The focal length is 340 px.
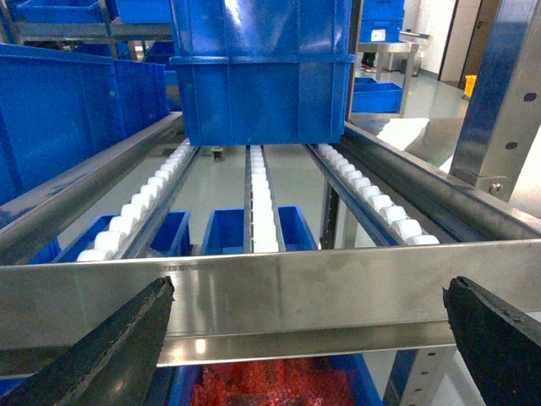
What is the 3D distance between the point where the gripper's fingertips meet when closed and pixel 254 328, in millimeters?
171

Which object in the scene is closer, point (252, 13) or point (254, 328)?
point (254, 328)

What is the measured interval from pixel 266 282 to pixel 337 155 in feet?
1.319

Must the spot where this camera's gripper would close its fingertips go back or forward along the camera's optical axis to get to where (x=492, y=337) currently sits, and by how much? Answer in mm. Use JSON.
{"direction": "back", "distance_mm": 21}

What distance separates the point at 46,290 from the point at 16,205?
16.9cm

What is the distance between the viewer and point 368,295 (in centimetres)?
25.7

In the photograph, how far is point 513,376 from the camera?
7.5 centimetres

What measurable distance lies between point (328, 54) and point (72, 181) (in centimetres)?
47.4

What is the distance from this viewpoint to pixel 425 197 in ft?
1.404

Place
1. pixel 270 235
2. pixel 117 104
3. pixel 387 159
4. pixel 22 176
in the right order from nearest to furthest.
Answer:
1. pixel 270 235
2. pixel 22 176
3. pixel 387 159
4. pixel 117 104

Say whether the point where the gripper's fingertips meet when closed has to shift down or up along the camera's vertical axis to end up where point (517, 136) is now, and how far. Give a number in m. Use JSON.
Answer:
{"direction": "up", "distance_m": 0.099}

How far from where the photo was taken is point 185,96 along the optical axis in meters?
0.636

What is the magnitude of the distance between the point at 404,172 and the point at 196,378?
0.690 meters

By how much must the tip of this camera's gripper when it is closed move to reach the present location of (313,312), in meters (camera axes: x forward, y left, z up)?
(0.155, -0.018, -0.054)

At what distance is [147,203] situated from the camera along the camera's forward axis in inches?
15.96

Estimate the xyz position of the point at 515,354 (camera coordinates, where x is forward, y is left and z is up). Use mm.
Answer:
(74, -52, -31)

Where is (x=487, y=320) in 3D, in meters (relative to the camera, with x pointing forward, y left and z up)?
(0.082, -0.051, -0.027)

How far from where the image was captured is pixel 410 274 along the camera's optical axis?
0.837 ft

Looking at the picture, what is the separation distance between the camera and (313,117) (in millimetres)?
678

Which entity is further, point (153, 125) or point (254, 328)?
point (153, 125)

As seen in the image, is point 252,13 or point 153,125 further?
point 153,125

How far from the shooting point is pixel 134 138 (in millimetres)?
664

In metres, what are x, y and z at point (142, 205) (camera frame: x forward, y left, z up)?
(0.396, 0.157, 0.006)

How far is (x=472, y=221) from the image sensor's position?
0.344m

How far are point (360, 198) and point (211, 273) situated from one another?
0.863 feet

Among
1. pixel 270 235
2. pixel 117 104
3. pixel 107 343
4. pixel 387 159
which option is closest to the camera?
pixel 107 343

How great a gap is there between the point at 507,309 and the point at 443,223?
331 millimetres
